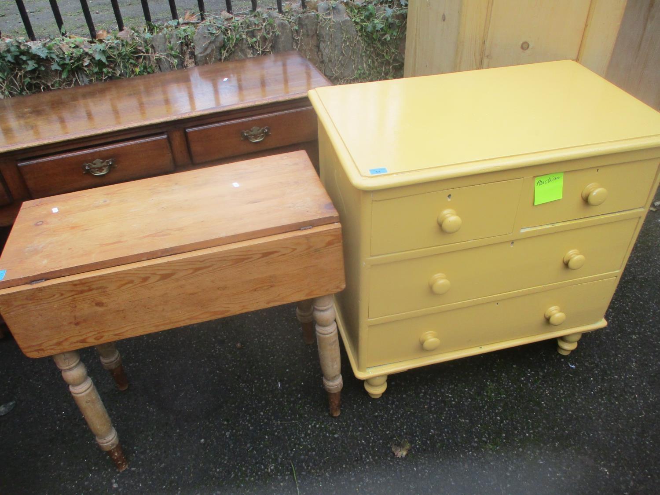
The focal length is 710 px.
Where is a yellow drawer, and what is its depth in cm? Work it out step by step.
Location: (497, 268)
Opposite edges: (369, 295), (630, 238)
Apparent size = sqrt((630 - 369)^2 + (295 - 238)^2) = 267 px
Physical size: about 78.0 cm
Distance from the camera = focal length * physical size / apparent size = 710 * 78.0 / 267 = 207.4 cm
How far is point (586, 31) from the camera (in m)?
2.321
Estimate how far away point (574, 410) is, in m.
2.270
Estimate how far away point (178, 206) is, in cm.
194.9
